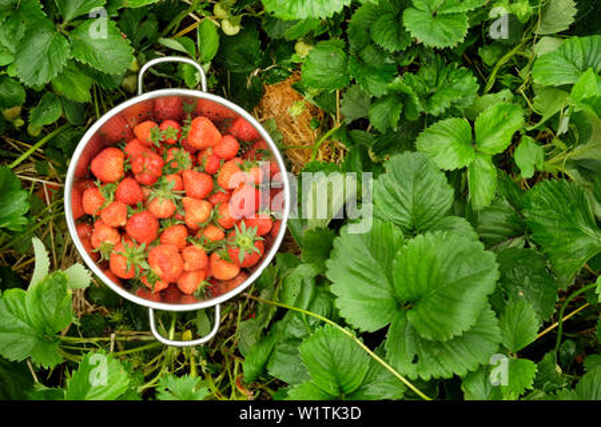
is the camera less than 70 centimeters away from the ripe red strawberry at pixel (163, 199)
no
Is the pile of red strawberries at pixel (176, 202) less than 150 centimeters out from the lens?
yes
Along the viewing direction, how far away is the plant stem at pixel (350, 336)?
about 85.6 centimeters
